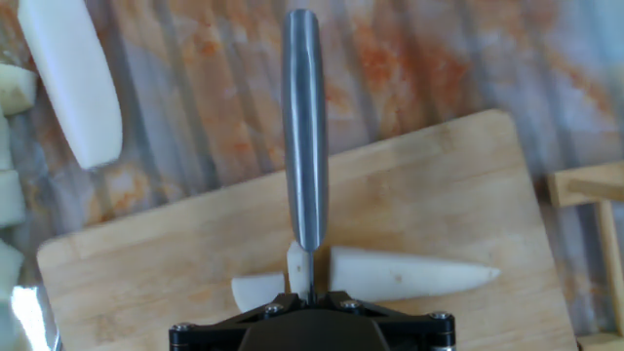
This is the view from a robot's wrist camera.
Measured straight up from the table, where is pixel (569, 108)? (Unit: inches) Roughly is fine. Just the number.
0
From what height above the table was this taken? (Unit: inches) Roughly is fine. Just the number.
12
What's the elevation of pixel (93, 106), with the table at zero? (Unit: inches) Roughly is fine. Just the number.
1
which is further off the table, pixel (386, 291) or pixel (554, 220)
pixel (386, 291)
